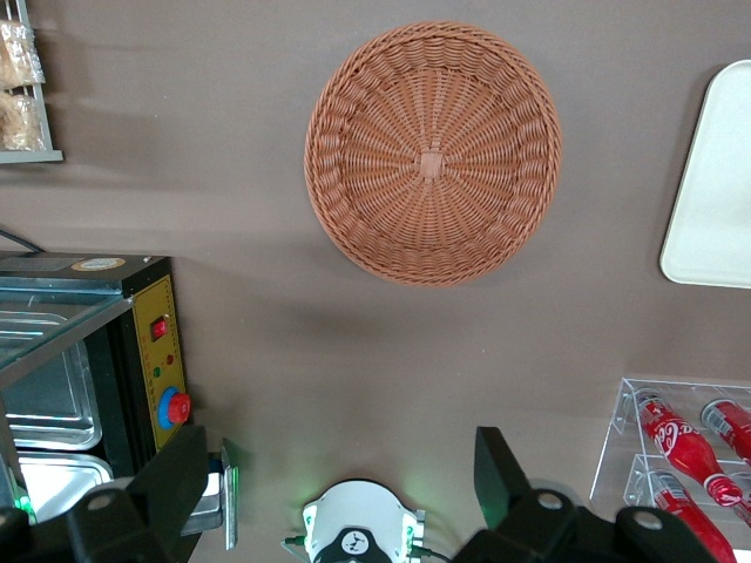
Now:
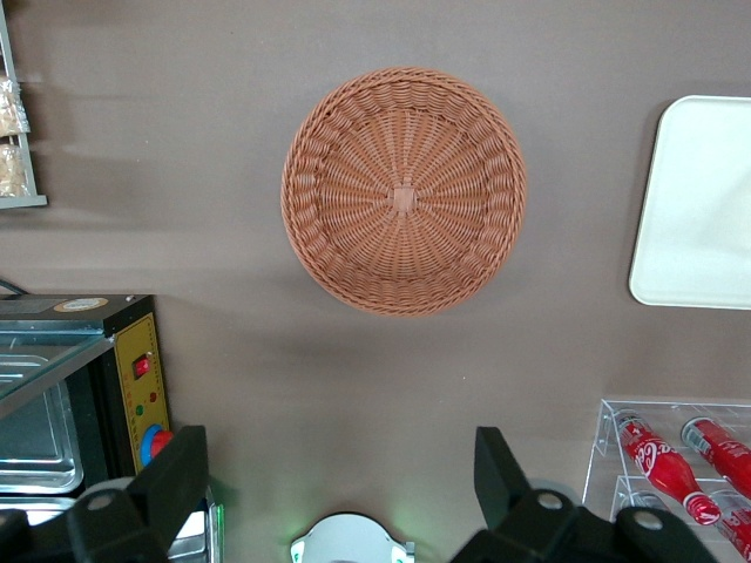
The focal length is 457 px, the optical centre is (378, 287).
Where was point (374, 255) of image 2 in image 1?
[398, 222]
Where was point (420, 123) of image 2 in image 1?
[452, 84]
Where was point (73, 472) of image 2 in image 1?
[92, 430]
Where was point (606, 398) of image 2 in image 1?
[627, 376]
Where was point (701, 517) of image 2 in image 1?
[721, 499]
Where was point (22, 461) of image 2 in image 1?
[42, 417]
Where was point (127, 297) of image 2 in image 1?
[144, 258]
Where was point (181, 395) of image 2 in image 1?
[197, 359]
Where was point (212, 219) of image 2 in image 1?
[232, 180]
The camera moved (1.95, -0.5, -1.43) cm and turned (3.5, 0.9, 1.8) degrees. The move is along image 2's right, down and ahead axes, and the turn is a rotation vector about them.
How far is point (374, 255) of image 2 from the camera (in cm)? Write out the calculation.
Same point in image 1: (398, 222)
Lens distortion: small
Corrected for the turn = (398, 222) rotated by (-3.5, -0.9, -1.8) degrees = (389, 250)
Shift in x = 389 - 374 = 15 px
Pixels from centre = 389 - 378 = 11 px
Depth = (focal length * move right - pixels from centre * move ahead) / shift = (457 * 1.95 - 11 * (-1.43)) / 15 = (891.15 - (-15.73)) / 15 = 906.88 / 15 = 60.5 cm
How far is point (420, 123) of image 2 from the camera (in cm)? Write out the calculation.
Same point in image 1: (452, 84)
Lens distortion: small
Corrected for the turn = (452, 84) rotated by (-3.5, -0.9, -1.8) degrees = (437, 115)
Shift in x = 437 - 420 = 17 px
Pixels from centre = 437 - 378 = 59 px
Depth = (focal length * move right - pixels from centre * move ahead) / shift = (457 * 1.95 - 59 * (-1.43)) / 17 = (891.15 - (-84.37)) / 17 = 975.52 / 17 = 57.4 cm
